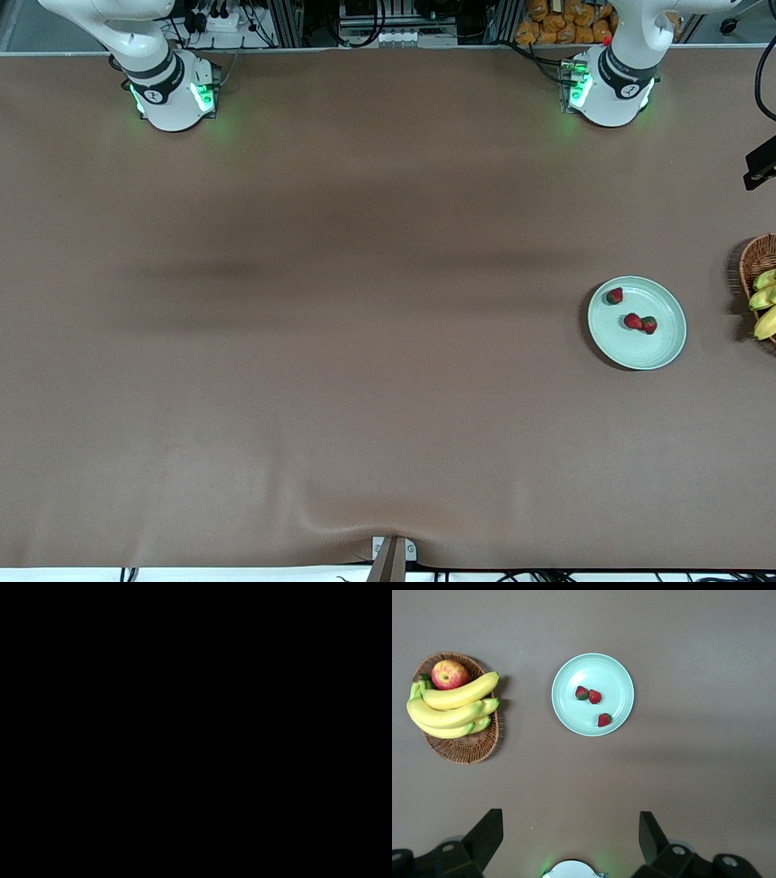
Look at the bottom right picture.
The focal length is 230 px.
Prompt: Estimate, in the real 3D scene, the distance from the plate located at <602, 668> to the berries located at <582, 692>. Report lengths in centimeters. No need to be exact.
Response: About 8 centimeters.

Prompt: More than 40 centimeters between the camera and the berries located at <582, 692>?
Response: Yes.

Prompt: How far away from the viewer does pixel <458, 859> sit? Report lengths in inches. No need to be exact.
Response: About 4 inches.

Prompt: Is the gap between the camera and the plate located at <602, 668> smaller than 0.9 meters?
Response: Yes.

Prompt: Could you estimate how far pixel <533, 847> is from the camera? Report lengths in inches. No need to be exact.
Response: About 27 inches.

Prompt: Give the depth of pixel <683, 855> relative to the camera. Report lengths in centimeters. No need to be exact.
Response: About 10 centimeters.

